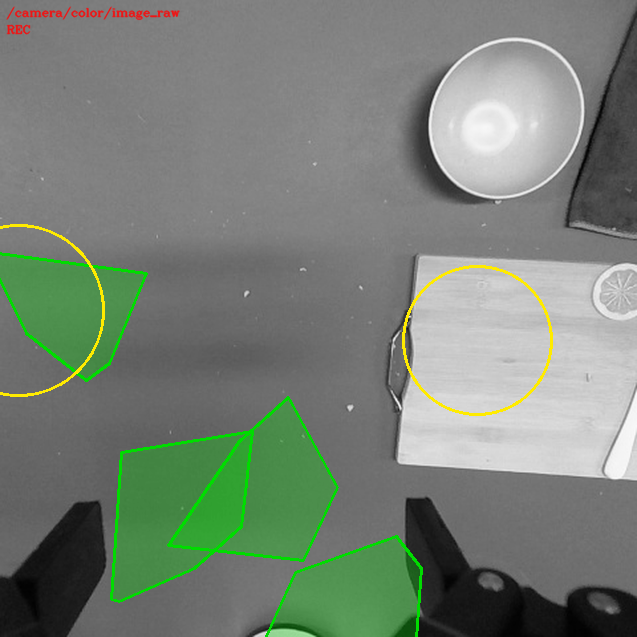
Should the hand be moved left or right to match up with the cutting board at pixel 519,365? Right.
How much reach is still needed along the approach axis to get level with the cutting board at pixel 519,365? 36.9 centimetres.
